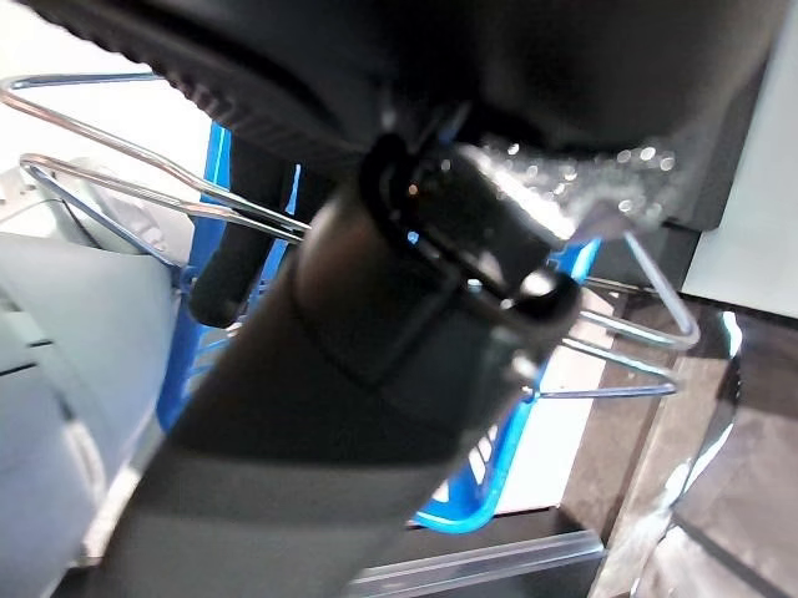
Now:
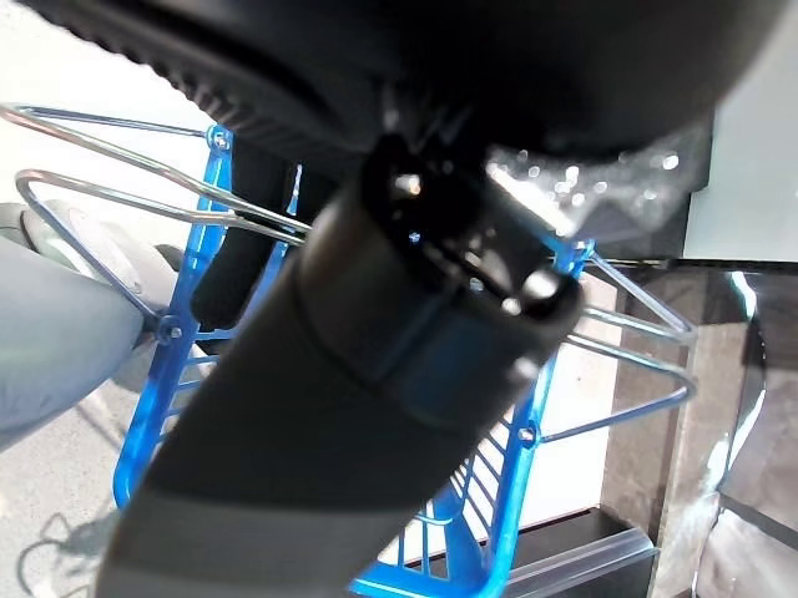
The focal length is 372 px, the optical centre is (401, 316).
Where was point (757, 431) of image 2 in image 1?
[718, 461]
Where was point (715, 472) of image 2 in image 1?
[671, 492]
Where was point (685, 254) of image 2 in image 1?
[683, 289]
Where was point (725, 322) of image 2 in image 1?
[707, 356]
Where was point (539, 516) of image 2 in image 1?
[505, 507]
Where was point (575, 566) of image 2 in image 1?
[528, 556]
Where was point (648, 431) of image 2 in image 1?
[617, 445]
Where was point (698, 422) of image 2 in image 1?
[665, 445]
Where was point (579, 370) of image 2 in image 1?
[564, 381]
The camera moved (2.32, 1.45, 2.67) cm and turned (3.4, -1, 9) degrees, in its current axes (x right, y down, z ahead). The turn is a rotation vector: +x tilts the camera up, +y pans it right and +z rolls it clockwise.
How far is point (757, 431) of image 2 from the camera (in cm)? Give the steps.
In image 1: (718, 461)
Lens distortion: small
Without the rotation = (718, 461) rotated by (-3.4, 1, -9) degrees = (758, 435)
Disparity in y = 435 − 431 = 4 px, too small to triangulate
Depth ≈ 76.8 cm
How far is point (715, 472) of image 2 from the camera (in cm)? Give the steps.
In image 1: (671, 492)
Lens distortion: small
Without the rotation = (671, 492) rotated by (-3.4, 1, -9) degrees = (716, 475)
Disparity in y = 475 − 472 = 3 px, too small to triangulate
Depth ≈ 77.7 cm
